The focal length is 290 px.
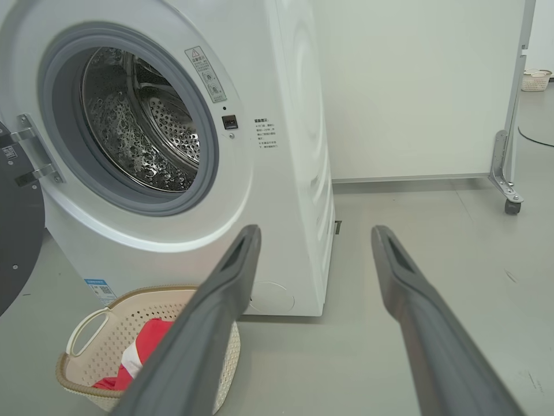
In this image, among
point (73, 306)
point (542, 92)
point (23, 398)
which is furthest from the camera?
point (542, 92)

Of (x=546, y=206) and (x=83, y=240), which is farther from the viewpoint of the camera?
(x=546, y=206)

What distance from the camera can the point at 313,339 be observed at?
0.58m

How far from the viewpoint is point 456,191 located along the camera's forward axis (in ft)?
3.19

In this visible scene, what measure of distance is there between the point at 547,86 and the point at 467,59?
2.04m

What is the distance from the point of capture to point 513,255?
2.197ft

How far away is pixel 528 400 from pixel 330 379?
0.32m

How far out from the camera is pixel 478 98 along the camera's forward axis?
2.583 feet

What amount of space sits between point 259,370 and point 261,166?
388 mm

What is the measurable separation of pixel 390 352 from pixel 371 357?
0.04m

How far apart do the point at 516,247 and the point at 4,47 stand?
3.726 ft

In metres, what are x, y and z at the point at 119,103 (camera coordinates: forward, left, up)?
(0.695, 0.373, 0.247)

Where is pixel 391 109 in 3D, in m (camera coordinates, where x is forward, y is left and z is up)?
(0.870, -0.365, 0.315)

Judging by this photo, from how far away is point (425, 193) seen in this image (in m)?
1.00

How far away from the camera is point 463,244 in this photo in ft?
2.44

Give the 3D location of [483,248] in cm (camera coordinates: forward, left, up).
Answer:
(71.3, -55.9, -11.1)

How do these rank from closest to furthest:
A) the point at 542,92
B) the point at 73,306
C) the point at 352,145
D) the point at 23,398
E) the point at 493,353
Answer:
the point at 493,353, the point at 23,398, the point at 73,306, the point at 352,145, the point at 542,92

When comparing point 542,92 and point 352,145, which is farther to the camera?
point 542,92

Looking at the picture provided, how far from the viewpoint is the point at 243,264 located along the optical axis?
0.08 metres

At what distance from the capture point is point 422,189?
1.03 metres

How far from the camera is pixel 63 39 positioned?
1.349 feet

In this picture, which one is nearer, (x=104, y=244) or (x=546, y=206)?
(x=104, y=244)

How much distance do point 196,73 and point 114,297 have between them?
0.56 metres
